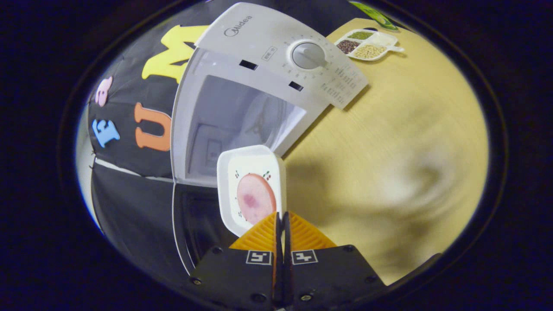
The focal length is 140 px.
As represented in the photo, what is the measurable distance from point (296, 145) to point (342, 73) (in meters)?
0.208

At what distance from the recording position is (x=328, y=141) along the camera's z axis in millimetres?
244

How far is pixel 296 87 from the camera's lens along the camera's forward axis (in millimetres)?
186

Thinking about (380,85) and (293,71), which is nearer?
(293,71)

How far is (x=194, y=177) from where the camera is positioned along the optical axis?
10.75 inches

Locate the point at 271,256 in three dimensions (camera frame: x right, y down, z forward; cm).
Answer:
(-0.4, 6.6, 6.3)

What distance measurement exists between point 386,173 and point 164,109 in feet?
2.455

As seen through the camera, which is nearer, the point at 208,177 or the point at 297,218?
the point at 297,218

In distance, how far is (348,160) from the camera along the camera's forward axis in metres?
0.205

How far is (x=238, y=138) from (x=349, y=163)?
0.946 feet

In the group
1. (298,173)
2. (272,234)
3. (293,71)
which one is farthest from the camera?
(298,173)

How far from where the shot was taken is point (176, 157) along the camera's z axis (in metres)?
0.214

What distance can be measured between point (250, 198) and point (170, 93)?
57.6cm

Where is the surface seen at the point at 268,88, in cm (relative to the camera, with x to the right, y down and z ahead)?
(-1.3, -11.5, 17.8)

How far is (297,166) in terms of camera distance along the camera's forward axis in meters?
0.303

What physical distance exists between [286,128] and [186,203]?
0.287 m

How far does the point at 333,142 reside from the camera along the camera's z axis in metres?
0.235

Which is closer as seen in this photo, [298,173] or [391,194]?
[391,194]

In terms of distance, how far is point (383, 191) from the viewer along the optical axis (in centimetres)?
14.5

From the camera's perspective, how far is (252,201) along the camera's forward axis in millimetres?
186

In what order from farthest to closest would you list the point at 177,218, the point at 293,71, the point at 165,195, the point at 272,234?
the point at 165,195 > the point at 177,218 > the point at 293,71 > the point at 272,234

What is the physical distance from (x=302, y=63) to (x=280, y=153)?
0.242m

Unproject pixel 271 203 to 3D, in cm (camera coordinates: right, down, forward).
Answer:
(-0.8, 6.3, 16.1)
